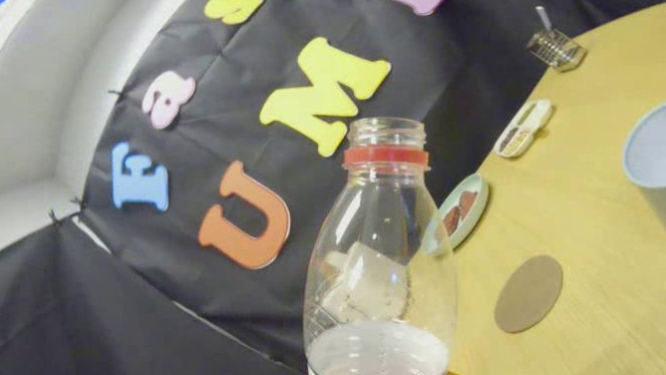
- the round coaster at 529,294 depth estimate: 264 millimeters.
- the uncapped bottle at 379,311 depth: 90 millimeters.
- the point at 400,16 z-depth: 866 millimeters.
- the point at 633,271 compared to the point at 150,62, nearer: The point at 633,271.
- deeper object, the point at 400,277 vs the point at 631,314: The point at 631,314.
